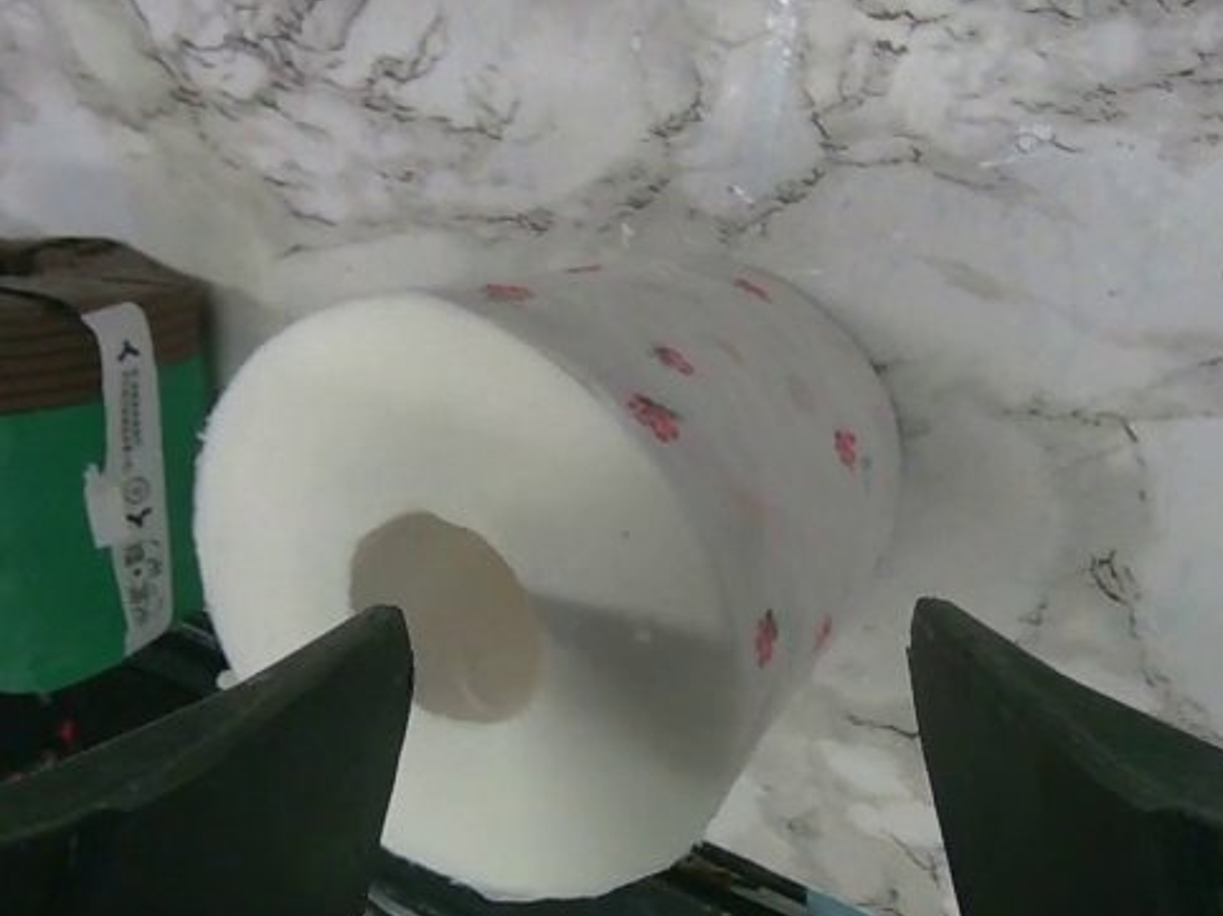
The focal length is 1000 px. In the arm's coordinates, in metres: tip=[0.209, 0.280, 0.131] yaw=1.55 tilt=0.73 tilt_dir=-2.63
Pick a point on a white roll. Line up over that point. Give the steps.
White roll: pixel (615, 480)
Where the gripper would land: (663, 618)
Error right in the image: about -0.007 m
Error up in the image: about 0.021 m
Image right, in the arm's axes = (cos(yaw), sin(yaw)) = (cos(1.55), sin(1.55)) = (0.021, 1.000)
Image up, in the arm's axes = (-sin(yaw), cos(yaw)) = (-1.000, 0.021)
Move = error right * image right + error up * image up = -0.007 * (0.021, 1.000) + 0.021 * (-1.000, 0.021) = (-0.021, -0.007) m
New position = tip + move = (0.209, 0.280) + (-0.021, -0.007) = (0.188, 0.273) m
Distance to move = sqrt((-0.021)^2 + (-0.007)^2) = 0.022 m
Lined up already (within 0.02 m)? 0.022 >= 0.02, so no
